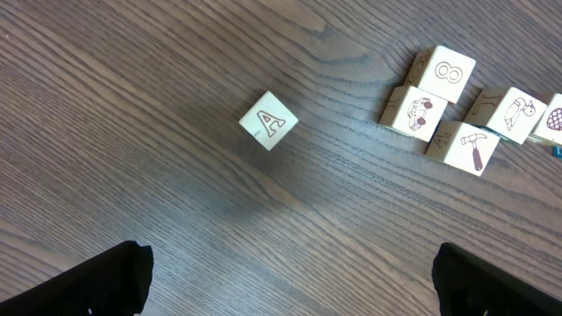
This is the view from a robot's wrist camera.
**How far do you reckon the spot at (169, 282) is from the spot at (381, 64)? In cm, please.**
25.3

**Could you estimate how far the spot at (144, 291) is from the camera? In cm, please.**
9.6

**Please compute the straight-line distance between the spot at (198, 216) and the spot at (357, 104). In cm, please.**
15.7

**Does the gap between the lens and the spot at (198, 216) exceed 40 centimeters? Reply YES or NO.**
NO

**i need the depth for the spot at (357, 104)
In cm, please.**
22.1

**Which is closer to the camera if you compare the spot at (381, 64) and the spot at (452, 267)?**
spot at (452, 267)

**If I'm looking through this camera, how far away is the spot at (169, 282)? In cm, please.**
24.9

**How far back from the lens is the spot at (196, 295)? In cm, please.**
25.2

